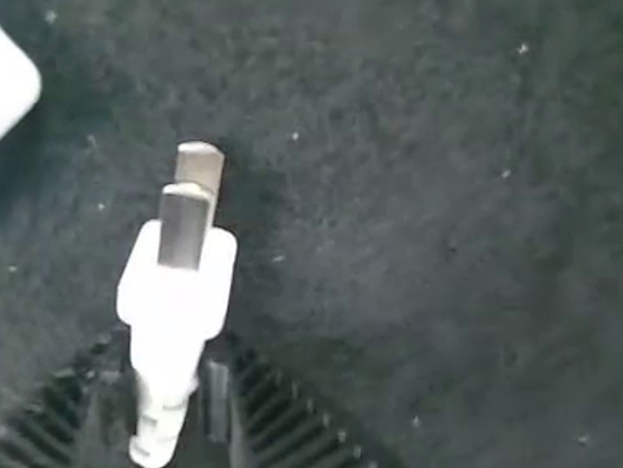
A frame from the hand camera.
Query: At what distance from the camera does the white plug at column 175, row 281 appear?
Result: The white plug at column 175, row 281 is at a depth of 4.1 inches.
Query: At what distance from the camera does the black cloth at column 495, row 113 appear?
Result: The black cloth at column 495, row 113 is at a depth of 4.5 inches.
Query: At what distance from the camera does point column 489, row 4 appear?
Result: Point column 489, row 4 is at a depth of 4.2 inches.
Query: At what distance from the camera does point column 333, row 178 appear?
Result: Point column 333, row 178 is at a depth of 4.5 inches.
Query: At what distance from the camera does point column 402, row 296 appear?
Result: Point column 402, row 296 is at a depth of 4.8 inches.
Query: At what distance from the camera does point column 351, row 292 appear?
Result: Point column 351, row 292 is at a depth of 4.8 inches.
